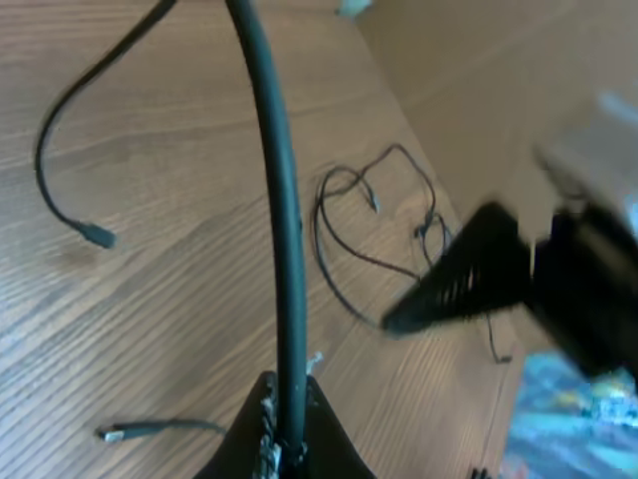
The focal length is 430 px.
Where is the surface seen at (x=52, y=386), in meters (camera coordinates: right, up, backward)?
(-0.179, -0.099, -0.278)

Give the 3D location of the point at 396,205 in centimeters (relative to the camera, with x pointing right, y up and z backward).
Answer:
(12.9, 5.7, -73.6)

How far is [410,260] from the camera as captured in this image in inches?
27.86

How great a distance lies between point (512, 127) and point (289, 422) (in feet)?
2.832

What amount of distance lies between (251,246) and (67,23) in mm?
271

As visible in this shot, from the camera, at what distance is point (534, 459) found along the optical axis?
3.490 feet

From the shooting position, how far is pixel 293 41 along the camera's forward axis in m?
0.668

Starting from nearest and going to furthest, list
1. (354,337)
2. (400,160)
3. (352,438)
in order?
(352,438) → (354,337) → (400,160)

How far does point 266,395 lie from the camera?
79 mm

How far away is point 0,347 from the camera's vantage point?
0.264 metres

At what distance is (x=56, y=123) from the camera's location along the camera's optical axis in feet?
1.118

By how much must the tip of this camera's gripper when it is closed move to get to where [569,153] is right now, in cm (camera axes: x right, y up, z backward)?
(8.1, 5.9, -3.7)

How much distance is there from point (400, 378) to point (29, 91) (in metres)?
0.518

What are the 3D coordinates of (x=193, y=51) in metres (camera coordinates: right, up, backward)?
(-0.146, 0.219, -0.493)

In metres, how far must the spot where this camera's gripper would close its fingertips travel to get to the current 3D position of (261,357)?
0.337

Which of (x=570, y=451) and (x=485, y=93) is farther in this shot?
(x=570, y=451)

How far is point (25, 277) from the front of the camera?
0.287 m

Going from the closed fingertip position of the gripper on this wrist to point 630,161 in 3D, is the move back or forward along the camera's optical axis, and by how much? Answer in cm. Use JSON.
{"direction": "forward", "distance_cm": 2.4}

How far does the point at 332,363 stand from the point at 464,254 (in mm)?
322

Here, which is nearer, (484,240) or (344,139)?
(484,240)

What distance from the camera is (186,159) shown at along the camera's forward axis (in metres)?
0.432

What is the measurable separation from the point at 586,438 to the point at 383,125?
2.688 ft

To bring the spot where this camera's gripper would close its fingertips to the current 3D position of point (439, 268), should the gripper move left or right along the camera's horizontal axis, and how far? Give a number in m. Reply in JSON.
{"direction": "right", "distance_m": 0.062}

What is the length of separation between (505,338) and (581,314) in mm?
762

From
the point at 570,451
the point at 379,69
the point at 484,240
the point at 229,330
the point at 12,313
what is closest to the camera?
the point at 484,240

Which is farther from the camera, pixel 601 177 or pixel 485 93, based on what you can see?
pixel 485 93

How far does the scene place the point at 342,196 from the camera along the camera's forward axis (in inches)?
24.51
